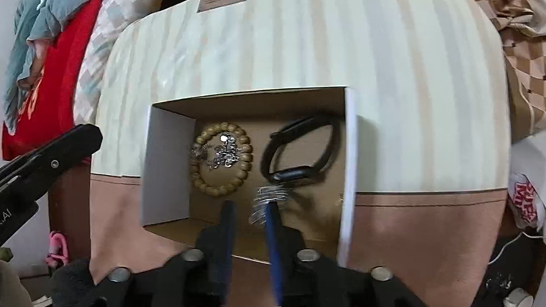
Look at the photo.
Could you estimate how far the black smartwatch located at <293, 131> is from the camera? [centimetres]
The camera is 21.0 cm from the black smartwatch located at <293, 131>.

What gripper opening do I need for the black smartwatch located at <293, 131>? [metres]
That'd be about 0.064 m.

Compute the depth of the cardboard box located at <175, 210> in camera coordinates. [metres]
Its depth is about 0.247 m.

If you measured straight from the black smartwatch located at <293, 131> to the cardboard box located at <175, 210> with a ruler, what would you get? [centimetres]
Roughly 14.9 cm in a straight line.

